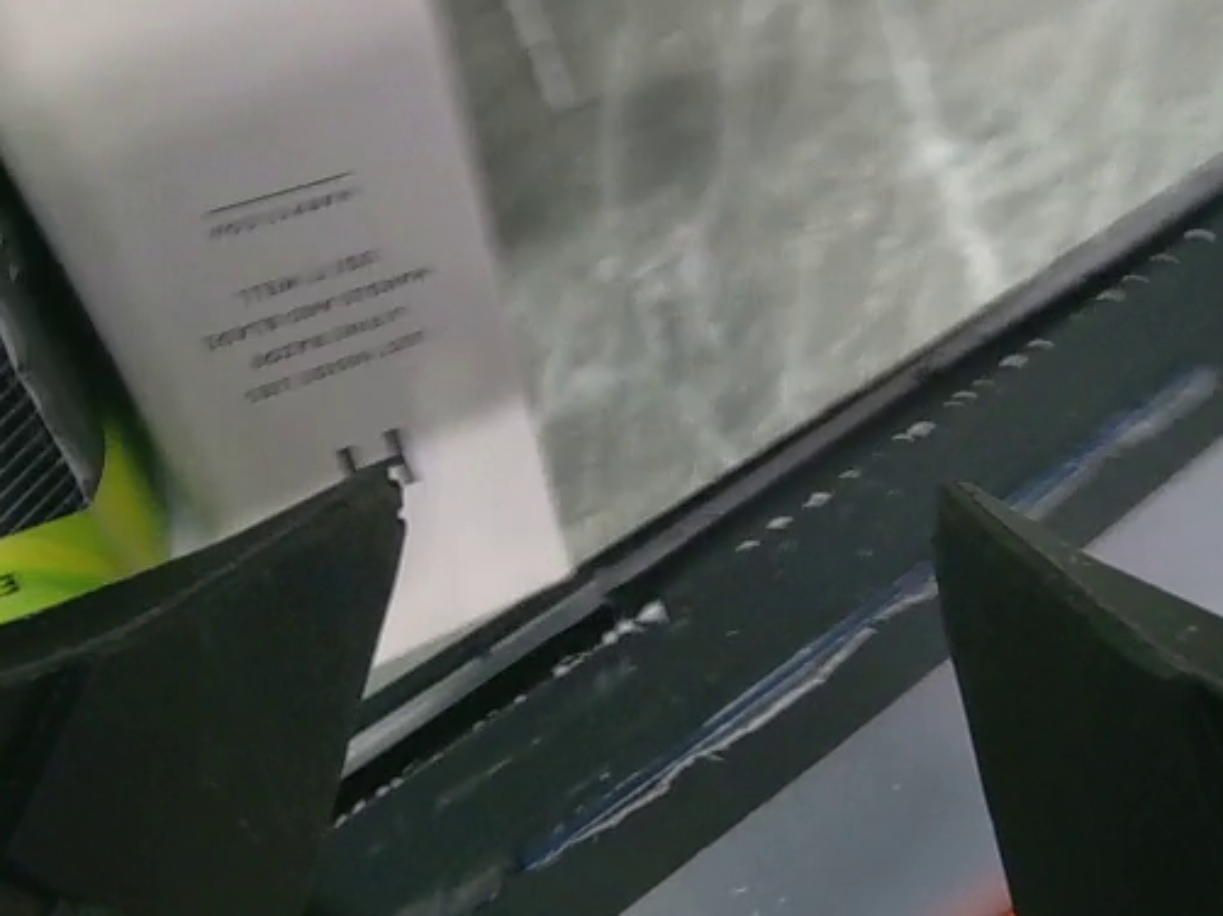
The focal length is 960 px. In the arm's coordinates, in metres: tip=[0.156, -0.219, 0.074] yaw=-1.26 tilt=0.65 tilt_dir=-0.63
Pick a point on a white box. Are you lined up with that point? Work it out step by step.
White box: pixel (183, 13)
Going straight down, the gripper lands at: (507, 331)
Gap right in the picture ≈ -0.049 m
Gap up in the picture ≈ 0.071 m
Picture right, in the arm's axes = (cos(yaw), sin(yaw)) = (cos(-1.26), sin(-1.26)) = (0.306, -0.952)
Picture up, in the arm's axes = (-sin(yaw), cos(yaw)) = (0.952, 0.306)
Move = gap right × picture right + gap up × picture up = -0.049 × (0.306, -0.952) + 0.071 × (0.952, 0.306) = (0.053, 0.068) m
Goal = tip + move = (0.156, -0.219) + (0.053, 0.068) = (0.209, -0.151) m
Distance to move = √(0.053² + 0.068²) = 0.086 m
Lined up (within 0.02 m)? 0.086 ≥ 0.02, so no
